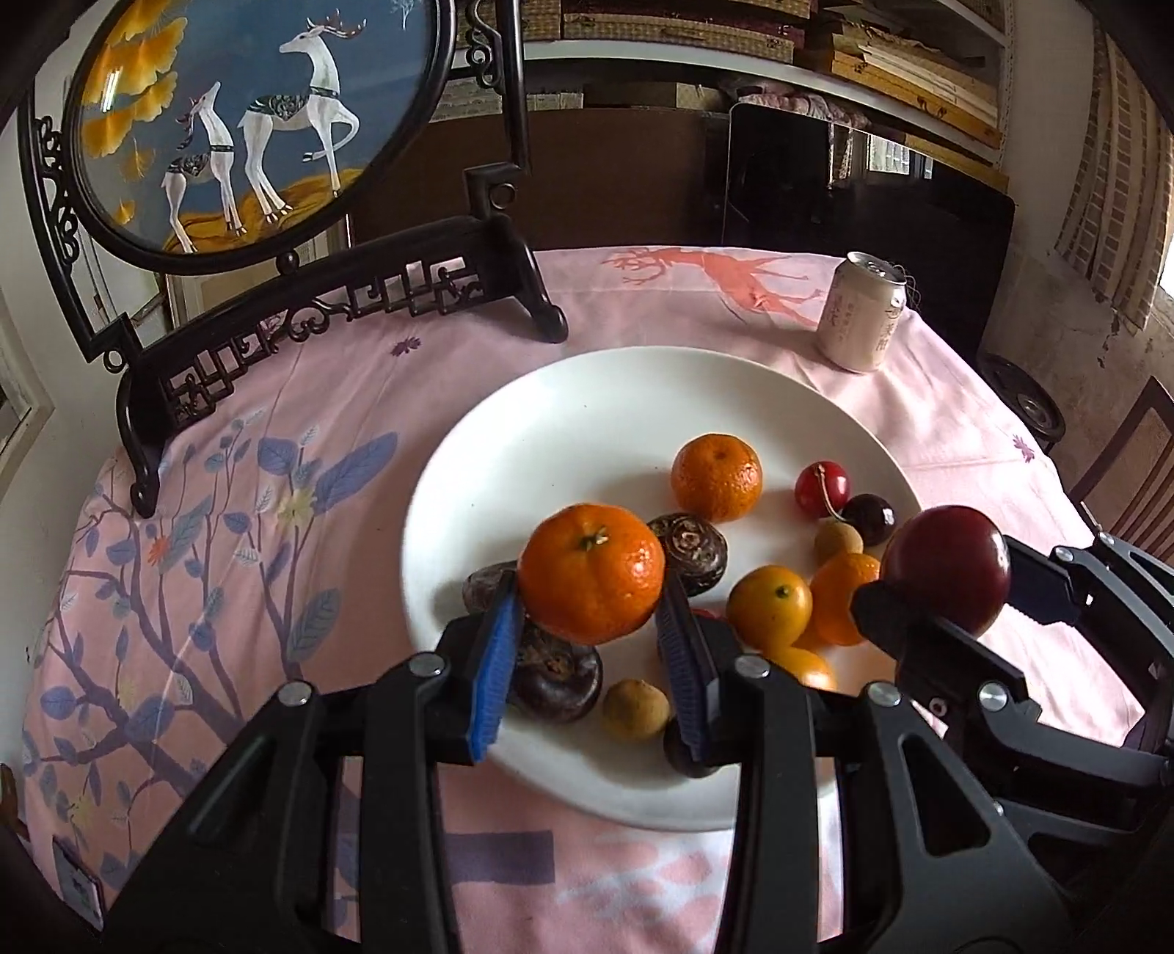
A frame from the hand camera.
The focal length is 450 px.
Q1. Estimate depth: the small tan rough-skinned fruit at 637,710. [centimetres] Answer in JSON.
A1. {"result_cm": 14.0}

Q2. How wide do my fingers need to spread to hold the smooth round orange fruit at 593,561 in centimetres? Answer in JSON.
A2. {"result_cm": 3.5}

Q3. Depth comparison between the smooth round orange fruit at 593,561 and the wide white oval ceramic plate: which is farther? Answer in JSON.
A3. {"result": "wide white oval ceramic plate"}

